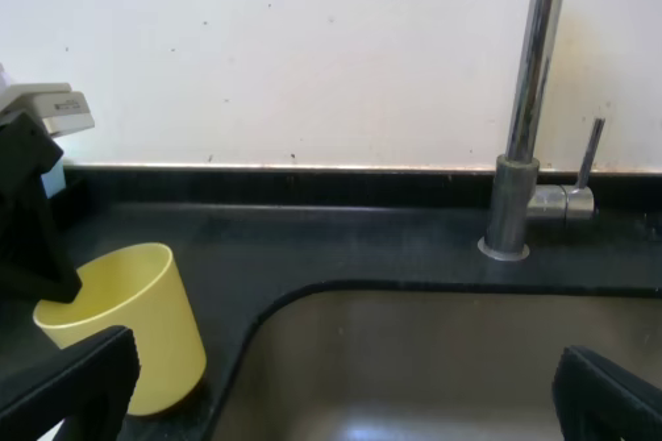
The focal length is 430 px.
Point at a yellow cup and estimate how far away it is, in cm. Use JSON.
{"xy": [150, 310], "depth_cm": 22.5}
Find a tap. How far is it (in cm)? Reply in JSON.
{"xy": [524, 202], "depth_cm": 38.4}
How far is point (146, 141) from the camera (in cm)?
51.4
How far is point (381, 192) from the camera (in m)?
0.496
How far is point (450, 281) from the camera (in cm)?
37.2
